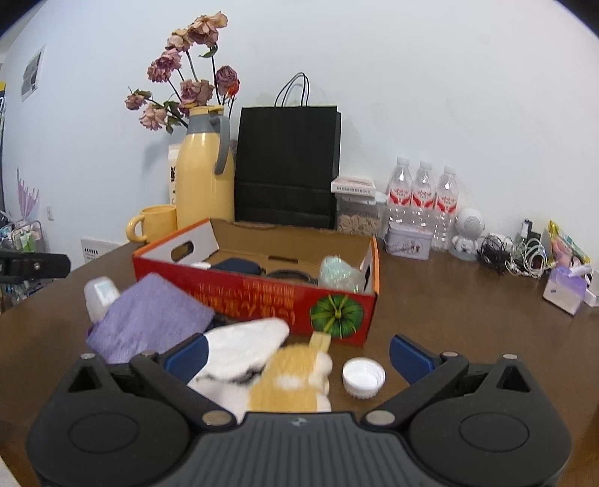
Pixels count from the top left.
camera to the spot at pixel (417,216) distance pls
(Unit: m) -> It's about 0.658 meters away.
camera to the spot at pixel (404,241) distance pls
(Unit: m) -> It's about 0.606 meters away.
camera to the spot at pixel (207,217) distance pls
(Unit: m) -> It's about 0.582 meters away.
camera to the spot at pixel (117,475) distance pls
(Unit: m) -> It's about 0.031 meters away.
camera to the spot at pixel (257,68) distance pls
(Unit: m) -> It's about 0.654 meters away.
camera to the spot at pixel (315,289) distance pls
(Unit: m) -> It's about 0.294 meters away.
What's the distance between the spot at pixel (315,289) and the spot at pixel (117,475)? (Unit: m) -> Around 0.267 meters.
